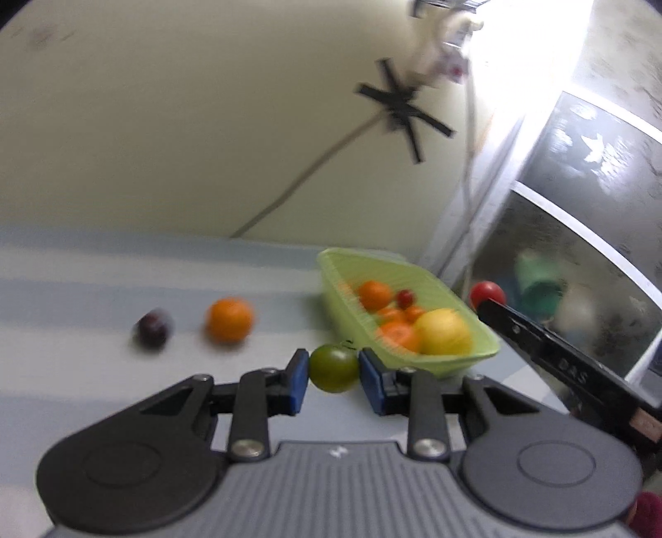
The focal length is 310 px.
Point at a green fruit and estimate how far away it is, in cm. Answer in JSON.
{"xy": [334, 368], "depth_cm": 12.9}
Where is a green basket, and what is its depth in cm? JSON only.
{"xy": [455, 356], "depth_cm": 25.3}
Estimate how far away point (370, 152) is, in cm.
45.7
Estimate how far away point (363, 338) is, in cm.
24.6
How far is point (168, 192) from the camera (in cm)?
33.0
